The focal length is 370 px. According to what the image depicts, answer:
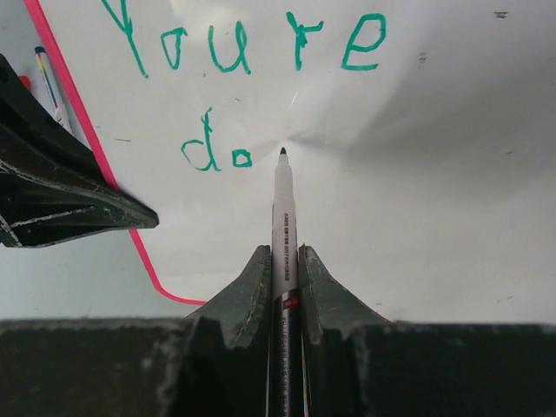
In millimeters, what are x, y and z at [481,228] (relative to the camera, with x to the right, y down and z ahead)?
(122, 12, 219)

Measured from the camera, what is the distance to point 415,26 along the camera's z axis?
143mm

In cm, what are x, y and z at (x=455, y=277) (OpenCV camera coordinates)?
(12.6, 4.9, 25.9)

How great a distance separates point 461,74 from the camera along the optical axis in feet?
0.504

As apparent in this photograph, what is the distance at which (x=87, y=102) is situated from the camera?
191 mm

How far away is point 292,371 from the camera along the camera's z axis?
0.098m

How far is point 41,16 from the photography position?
0.525 ft

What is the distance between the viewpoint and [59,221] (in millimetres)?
234

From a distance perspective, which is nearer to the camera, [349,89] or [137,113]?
[349,89]

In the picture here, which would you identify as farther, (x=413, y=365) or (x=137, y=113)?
(x=137, y=113)

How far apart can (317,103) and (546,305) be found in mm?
235

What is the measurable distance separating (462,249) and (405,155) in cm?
9.0

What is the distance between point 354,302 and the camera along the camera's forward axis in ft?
0.298

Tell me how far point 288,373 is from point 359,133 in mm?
122

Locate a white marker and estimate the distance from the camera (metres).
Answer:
[283,216], 0.141 metres

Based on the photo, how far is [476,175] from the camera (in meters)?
0.191

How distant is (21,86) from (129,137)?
6.6 cm

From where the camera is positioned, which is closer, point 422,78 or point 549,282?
point 422,78
